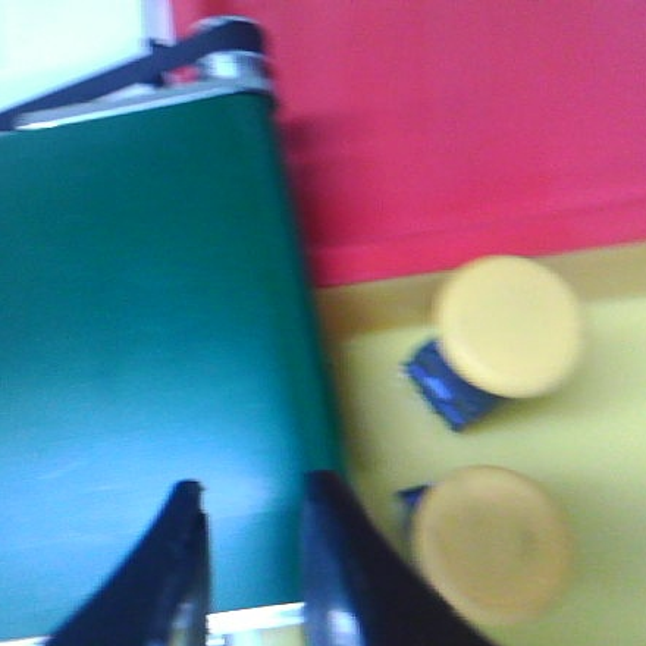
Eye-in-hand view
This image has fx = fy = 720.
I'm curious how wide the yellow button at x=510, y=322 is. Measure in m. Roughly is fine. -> 0.04 m
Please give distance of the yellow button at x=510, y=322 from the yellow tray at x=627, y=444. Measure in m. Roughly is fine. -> 0.10 m
